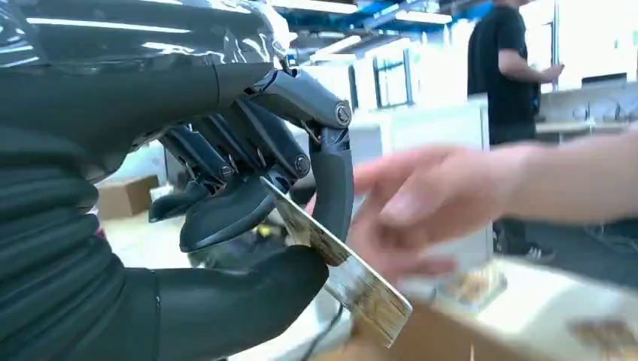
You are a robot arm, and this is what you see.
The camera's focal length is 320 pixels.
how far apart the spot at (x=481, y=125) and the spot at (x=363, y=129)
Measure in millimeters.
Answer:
About 199 mm apart.
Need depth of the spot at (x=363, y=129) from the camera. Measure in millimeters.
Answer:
Its depth is about 383 mm.
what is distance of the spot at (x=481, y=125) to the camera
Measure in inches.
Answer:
Approximately 18.3 in.
